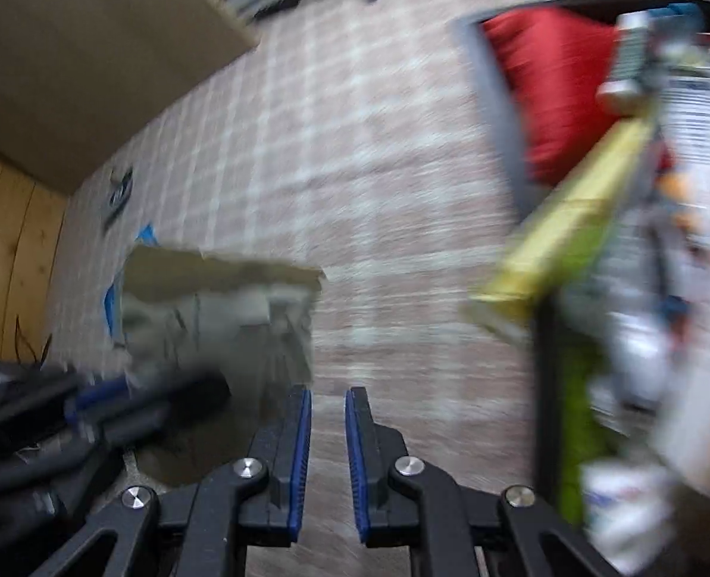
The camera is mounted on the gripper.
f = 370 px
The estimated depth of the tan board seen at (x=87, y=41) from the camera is 0.287m.
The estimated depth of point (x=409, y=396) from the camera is 0.186m.
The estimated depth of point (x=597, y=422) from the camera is 0.122m.
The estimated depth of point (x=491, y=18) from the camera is 0.156m.
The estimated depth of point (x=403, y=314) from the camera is 0.198m.
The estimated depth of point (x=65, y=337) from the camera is 0.438m.
